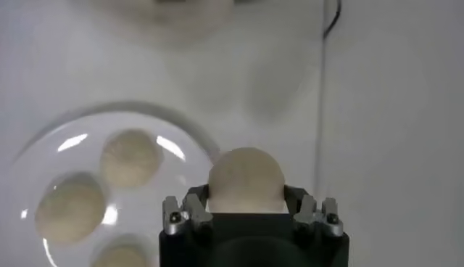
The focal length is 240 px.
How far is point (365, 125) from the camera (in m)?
0.539
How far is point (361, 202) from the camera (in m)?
0.516
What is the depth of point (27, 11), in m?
0.384
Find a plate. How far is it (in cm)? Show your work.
Location: (65, 153)
Edge pixels: (105, 113), (105, 247)
Size in pixels = 247 - 113 = 134 px
Real size ~ 21.5 cm
Depth = focal length * real size / size in pixels = 240 * 21.5 / 134 = 38.5 cm
